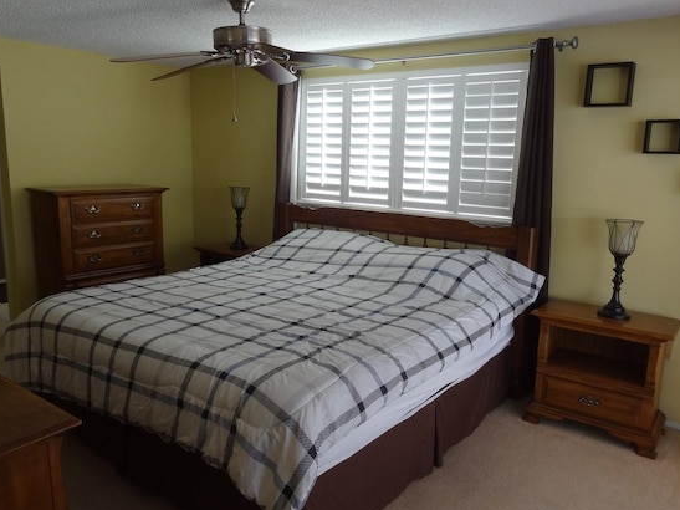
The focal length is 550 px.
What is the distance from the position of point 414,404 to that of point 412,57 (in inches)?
95.1

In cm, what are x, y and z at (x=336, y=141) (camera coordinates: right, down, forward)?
(-3, -89, 434)

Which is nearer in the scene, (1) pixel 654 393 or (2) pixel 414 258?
(1) pixel 654 393

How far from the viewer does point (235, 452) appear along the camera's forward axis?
1.89 meters

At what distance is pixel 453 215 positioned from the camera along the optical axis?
3815mm

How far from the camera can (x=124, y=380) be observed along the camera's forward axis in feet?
7.52

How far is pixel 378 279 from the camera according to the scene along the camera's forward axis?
3.43m

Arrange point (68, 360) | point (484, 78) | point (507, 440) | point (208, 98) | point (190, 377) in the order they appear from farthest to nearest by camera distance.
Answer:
point (208, 98) → point (484, 78) → point (507, 440) → point (68, 360) → point (190, 377)

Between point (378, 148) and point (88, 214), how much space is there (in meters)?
2.21

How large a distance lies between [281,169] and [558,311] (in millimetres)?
2394

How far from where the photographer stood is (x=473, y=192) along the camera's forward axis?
12.2 ft

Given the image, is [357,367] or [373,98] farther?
[373,98]

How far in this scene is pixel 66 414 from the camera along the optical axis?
1372 millimetres

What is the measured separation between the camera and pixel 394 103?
3.96 m

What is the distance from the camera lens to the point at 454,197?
3.79 m

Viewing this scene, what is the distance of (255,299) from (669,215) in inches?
92.2

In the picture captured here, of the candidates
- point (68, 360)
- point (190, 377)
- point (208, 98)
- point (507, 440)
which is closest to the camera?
point (190, 377)

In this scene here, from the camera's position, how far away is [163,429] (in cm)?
214

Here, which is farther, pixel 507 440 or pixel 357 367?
pixel 507 440

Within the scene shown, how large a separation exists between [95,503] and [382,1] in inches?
107

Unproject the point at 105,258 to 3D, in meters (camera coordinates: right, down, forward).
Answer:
(-1.81, 0.02, 4.25)

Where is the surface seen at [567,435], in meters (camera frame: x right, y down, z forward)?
(1.27, 1.01, 3.08)

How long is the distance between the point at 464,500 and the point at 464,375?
62cm
